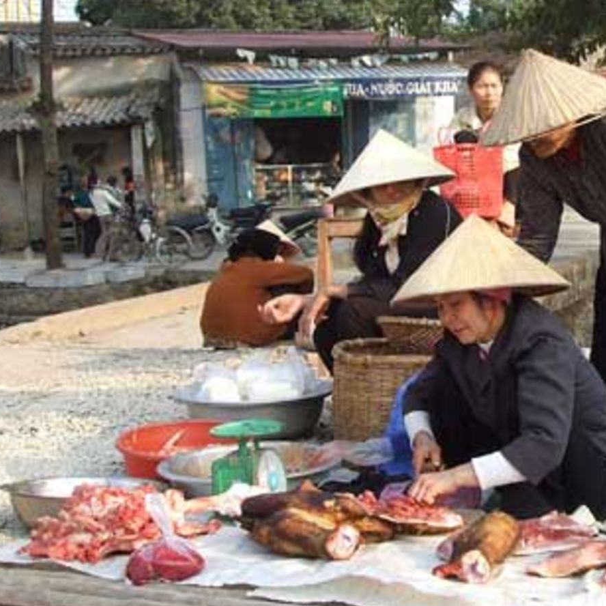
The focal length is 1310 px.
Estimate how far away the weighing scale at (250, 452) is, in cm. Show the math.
Opposite edges: (211, 469), (285, 469)
Actual size: about 24.6 cm
Size in the image = 285 - 211 = 74 px
Depth = focal length * actual size / size in the image = 1310 * 24.6 / 74 = 435.5 cm
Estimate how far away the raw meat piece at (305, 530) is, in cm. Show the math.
Opposite edges: (252, 525), (362, 543)
Actual size: about 29.1 cm
Size in the image = sqrt((362 - 252)^2 + (543 - 525)^2) = 111 px
Depth = focal length * actual size / size in the image = 1310 * 29.1 / 111 = 343.4 cm
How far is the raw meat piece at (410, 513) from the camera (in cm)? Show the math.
Opposite edges: (356, 496), (461, 527)
Actual size: about 29.7 cm
Size in the image = sqrt((461 - 356)^2 + (527 - 496)^2) = 109 px
Depth = focal length * actual size / size in the image = 1310 * 29.7 / 109 = 356.9 cm
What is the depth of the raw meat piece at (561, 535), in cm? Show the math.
Opposite edges: (513, 552), (598, 531)
Actual size: about 23.6 cm
Size in the image = sqrt((598 - 513)^2 + (552 - 531)^2) = 88 px
Depth = focal length * actual size / size in the image = 1310 * 23.6 / 88 = 351.3 cm
